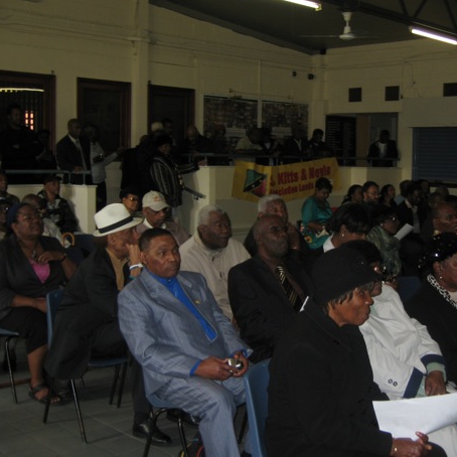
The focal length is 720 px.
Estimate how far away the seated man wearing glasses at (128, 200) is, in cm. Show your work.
Opposite edges: (121, 189), (138, 210)
Real size ≈ 24.6 cm
Apparent size = √((138 − 121)² + (210 − 189)²) = 27 px
Distance from the camera = focal length × real size / apparent size = 720 × 24.6 / 27 = 656.0 cm
